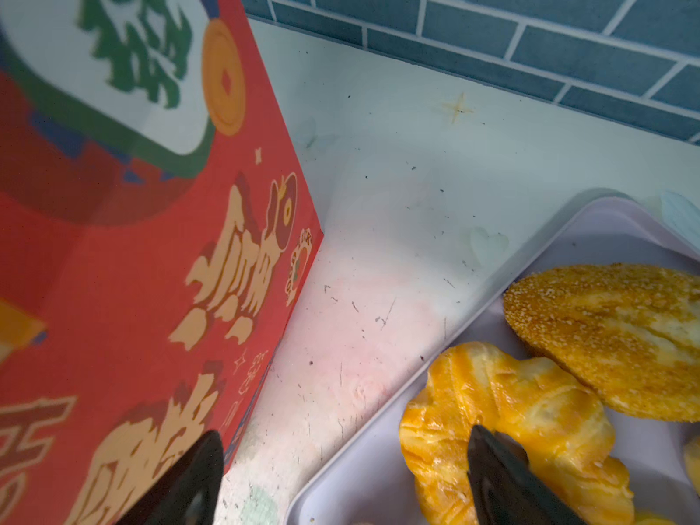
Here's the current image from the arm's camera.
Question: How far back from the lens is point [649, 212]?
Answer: about 9.9 inches

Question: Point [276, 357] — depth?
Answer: about 10.0 inches

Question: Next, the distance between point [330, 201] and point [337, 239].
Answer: about 1.5 inches

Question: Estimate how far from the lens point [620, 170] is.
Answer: about 10.8 inches

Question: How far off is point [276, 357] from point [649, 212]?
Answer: about 13.0 inches

